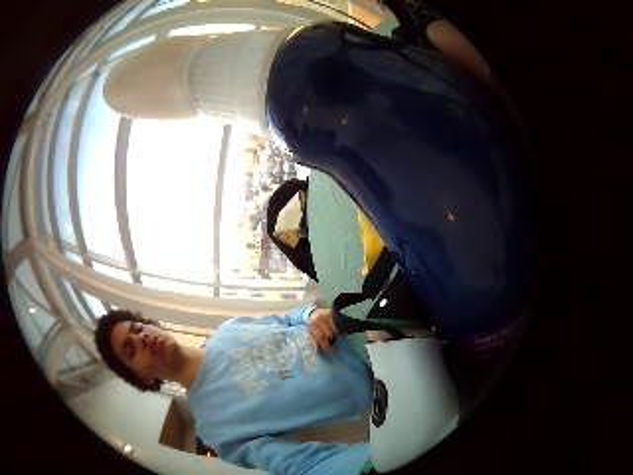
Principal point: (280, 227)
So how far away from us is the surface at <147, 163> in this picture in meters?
1.28 m
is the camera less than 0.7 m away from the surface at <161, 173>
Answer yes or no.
No
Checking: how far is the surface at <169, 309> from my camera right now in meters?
1.17 m
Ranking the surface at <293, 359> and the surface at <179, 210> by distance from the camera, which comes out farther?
The surface at <179, 210>
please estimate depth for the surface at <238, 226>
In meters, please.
1.86 m
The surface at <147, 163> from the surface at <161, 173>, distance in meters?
0.22 m
